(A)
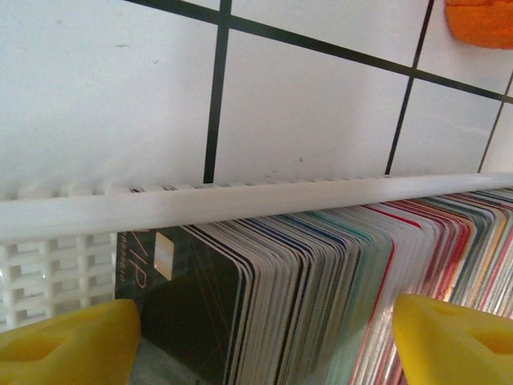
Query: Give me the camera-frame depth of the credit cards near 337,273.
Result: 3.0 inches.
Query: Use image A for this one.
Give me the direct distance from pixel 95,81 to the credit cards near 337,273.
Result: 3.2 inches.
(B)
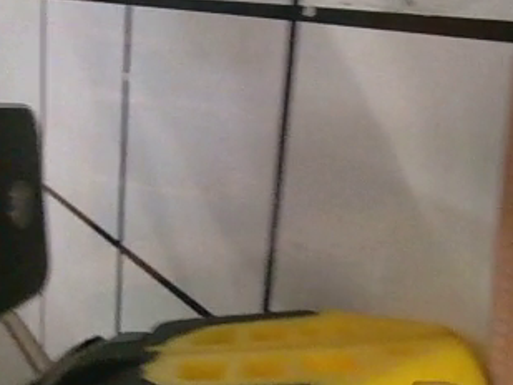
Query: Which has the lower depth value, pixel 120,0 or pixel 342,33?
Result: Pixel 342,33.
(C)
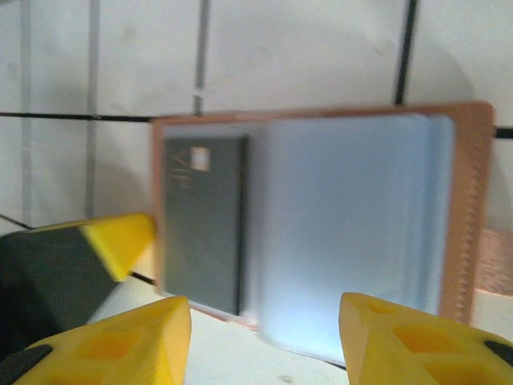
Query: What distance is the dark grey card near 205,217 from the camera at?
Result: 6.2 inches.
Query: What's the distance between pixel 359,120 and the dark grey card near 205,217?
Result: 3.4 inches.
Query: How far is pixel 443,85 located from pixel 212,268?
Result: 4.9 inches.
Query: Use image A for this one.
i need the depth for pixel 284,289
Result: 2.7 inches.
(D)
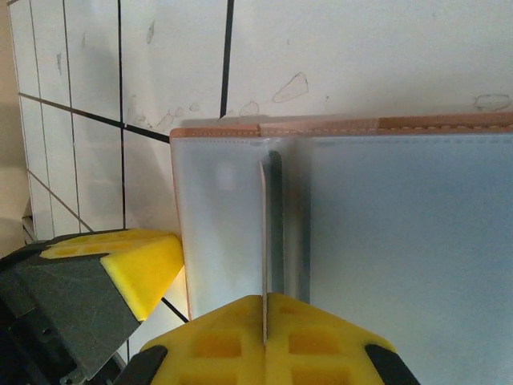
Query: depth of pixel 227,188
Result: 4.9 inches.
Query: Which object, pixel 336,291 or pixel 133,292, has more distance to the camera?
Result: Pixel 133,292.
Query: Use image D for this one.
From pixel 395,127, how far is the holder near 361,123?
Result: 0.4 inches.
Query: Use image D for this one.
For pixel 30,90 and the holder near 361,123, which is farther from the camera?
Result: Pixel 30,90.
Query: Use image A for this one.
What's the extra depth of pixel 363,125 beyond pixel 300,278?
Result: 2.9 inches.
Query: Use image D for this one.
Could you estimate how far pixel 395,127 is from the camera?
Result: 3.3 inches.
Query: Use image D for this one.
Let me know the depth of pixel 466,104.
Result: 2.9 inches.
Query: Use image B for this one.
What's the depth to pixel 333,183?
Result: 6.5 inches.
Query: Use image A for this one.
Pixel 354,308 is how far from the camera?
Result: 3.3 inches.
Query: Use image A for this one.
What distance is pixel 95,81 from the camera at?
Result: 3.4 inches.
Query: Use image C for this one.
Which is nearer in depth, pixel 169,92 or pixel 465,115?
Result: Pixel 465,115.
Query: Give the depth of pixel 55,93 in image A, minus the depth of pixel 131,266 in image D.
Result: -2.3 inches.
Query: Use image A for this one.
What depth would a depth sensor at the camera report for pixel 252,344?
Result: 2.7 inches.
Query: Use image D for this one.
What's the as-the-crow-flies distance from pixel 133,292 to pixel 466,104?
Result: 5.4 inches.
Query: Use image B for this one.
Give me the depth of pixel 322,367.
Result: 4.8 inches.
